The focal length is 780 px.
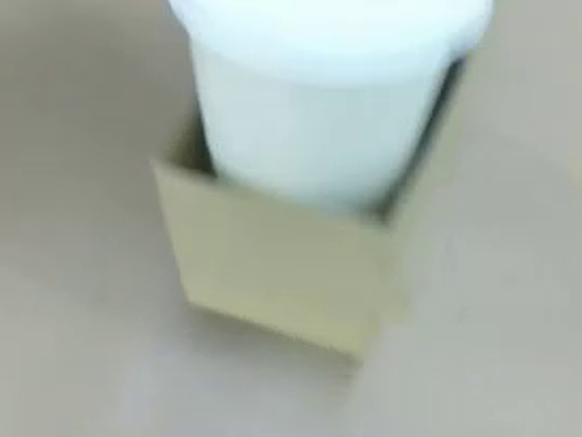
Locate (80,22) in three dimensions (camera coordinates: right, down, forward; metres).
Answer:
(-0.125, -0.120, 0.446)

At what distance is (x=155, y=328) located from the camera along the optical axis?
0.39 metres

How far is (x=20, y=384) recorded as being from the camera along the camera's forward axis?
0.38 m

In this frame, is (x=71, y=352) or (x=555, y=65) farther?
(x=555, y=65)

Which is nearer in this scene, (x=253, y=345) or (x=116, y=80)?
(x=253, y=345)

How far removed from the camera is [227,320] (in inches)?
15.36

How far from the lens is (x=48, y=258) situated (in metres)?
0.40

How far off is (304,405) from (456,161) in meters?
0.16

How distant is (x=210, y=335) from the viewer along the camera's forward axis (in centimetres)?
38.8

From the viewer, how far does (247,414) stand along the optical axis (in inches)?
14.78

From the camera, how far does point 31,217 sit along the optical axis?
40.6 cm

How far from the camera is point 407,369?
15.16 inches

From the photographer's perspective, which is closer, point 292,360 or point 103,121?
point 292,360

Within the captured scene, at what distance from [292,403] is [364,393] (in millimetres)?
37

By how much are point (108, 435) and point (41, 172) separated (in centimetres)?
14.9

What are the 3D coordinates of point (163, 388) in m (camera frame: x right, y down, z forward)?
(-0.064, 0.084, 0.379)

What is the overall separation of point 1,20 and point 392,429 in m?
0.33
